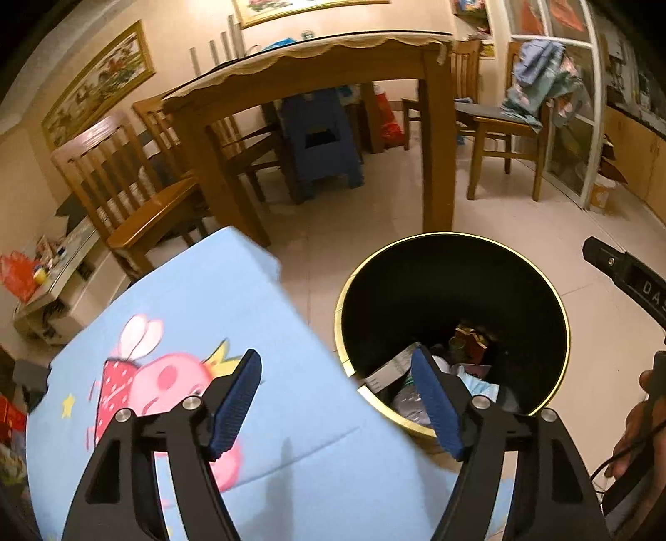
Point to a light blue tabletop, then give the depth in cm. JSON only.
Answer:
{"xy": [208, 300], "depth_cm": 24.9}

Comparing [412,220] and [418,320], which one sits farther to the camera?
[412,220]

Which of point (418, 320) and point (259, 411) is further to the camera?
point (418, 320)

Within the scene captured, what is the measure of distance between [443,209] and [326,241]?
20.51 inches

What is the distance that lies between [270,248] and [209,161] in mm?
577

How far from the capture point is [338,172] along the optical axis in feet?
4.184

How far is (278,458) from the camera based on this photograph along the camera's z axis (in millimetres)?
129

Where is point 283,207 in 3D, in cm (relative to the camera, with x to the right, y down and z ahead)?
(-29.3, -46.0, 140.4)

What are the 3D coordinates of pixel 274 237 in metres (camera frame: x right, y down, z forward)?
(-0.294, -0.240, 1.212)

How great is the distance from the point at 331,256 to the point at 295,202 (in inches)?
21.82

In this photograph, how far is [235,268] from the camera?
278mm

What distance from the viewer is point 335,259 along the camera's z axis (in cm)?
101.4

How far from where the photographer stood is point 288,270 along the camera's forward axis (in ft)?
3.372

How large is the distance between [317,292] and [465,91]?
167.5 centimetres

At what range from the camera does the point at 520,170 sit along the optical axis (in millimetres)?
1231

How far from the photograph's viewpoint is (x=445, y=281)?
33.2cm

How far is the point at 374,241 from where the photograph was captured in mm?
1031

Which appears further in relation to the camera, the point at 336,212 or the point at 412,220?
the point at 336,212
